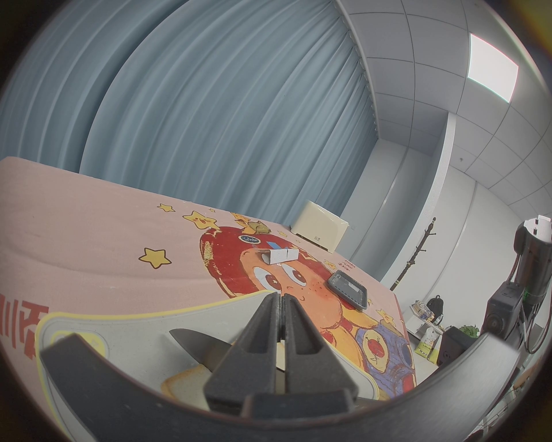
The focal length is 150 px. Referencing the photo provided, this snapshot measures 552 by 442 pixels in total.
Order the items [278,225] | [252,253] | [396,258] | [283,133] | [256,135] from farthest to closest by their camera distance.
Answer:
[396,258] > [283,133] > [256,135] > [278,225] > [252,253]

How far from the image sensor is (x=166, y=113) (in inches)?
21.01

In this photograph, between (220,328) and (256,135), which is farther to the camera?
(256,135)

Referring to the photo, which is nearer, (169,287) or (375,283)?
(169,287)

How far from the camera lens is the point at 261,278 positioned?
23.1 cm

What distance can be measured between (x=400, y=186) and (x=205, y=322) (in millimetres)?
3239

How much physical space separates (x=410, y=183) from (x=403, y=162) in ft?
1.441

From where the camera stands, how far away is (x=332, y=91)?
1.137 metres

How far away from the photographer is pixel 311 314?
0.198 meters

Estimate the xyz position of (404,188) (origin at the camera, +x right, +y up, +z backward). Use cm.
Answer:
(234.5, 57.3, -215.2)

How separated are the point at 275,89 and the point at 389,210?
2638mm

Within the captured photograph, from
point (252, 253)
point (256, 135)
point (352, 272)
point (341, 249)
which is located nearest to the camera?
point (252, 253)

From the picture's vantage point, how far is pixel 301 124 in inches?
44.16

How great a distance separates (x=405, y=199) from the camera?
2130 millimetres

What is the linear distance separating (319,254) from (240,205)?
2.530ft

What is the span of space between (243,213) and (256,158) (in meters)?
0.443

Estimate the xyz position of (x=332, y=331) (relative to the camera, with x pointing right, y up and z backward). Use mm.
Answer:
(83, -161, -177)

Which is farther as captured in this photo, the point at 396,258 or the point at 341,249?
the point at 341,249

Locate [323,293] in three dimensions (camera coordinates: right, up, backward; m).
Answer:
(0.098, -0.148, -0.280)

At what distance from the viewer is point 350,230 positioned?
105.76 inches

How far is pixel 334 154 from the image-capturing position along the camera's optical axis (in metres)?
1.669

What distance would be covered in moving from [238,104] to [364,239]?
9.117 ft

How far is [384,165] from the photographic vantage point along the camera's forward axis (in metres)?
2.406
